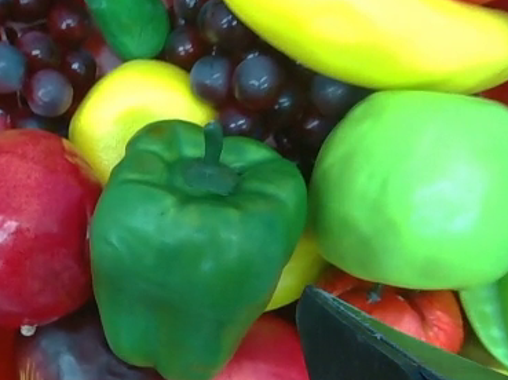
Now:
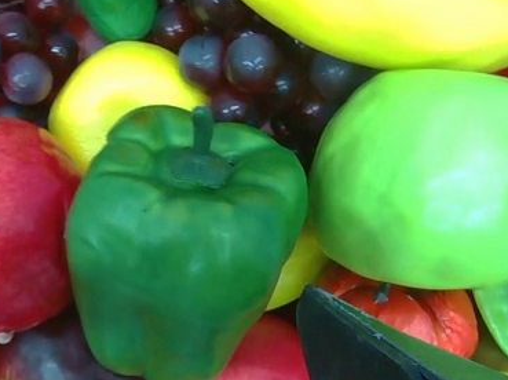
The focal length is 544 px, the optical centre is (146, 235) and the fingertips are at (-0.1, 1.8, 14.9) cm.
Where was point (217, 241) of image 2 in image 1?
[226, 243]
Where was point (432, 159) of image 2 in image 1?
[420, 171]
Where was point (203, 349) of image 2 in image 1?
[211, 340]
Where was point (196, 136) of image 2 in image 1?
[207, 149]
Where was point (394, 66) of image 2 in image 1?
[387, 87]
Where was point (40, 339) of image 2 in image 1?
[59, 333]
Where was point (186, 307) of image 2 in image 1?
[197, 302]
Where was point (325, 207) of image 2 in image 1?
[323, 214]
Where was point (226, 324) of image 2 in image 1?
[233, 316]
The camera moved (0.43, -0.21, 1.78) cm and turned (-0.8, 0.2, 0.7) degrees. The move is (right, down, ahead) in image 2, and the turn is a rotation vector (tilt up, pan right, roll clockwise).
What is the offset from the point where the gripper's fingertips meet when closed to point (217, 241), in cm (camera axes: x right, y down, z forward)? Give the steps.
In image 1: (226, 243)
Lens distortion: small
Without the rotation = (226, 243) rotated by (0.8, -0.2, -0.7) degrees = (224, 234)
Parallax in x = 224 - 217 = 7 px, too small to triangulate
Estimated depth ≈ 14.3 cm
Right of the camera = (x - centre x) × depth / focal length = (217 - 146) × 14.3 / 544 = 1.9 cm
Down from the camera = (y - centre y) × depth / focal length = (241 - 235) × 14.3 / 544 = 0.2 cm
Offset = (right, down, depth) - fingertips = (1.9, 0.2, 14.3) - (-0.1, 1.8, 14.9) = (2.0, -1.6, -0.6) cm
Would closing now pinch that exact spot? maybe
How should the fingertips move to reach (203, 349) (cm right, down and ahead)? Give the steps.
In image 1: (211, 340)
Lens distortion: small
Without the rotation = (211, 340) rotated by (0.8, -0.2, -0.7) degrees = (210, 331)
Parallax in y = 331 - 349 = -18 px
Pixels from centre = 331 - 235 = 96 px
Depth = (focal length × move down - pixels from centre × move ahead) / parallax = (544 × (-0.21) - 96 × 1.78) / (-18) = (-114.24 - 170.88) / (-18) = -285.12 / (-18) = 15.8 cm
Right of the camera = (x - centre x) × depth / focal length = (203 - 146) × 15.8 / 544 = 1.7 cm
Down from the camera = (y - centre y) × depth / focal length = (349 - 235) × 15.8 / 544 = 3.3 cm
Offset = (right, down, depth) - fingertips = (1.7, 3.3, 15.8) - (-0.1, 1.8, 14.9) = (1.8, 1.5, 0.9) cm
Would closing now pinch that exact spot? maybe
